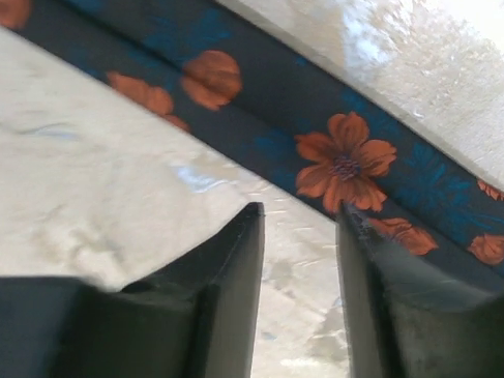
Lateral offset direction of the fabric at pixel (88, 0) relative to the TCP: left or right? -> left
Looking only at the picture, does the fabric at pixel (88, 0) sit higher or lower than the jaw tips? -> higher
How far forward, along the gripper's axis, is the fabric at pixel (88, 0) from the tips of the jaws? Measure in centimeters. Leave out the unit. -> 6.7
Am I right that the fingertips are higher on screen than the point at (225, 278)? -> yes
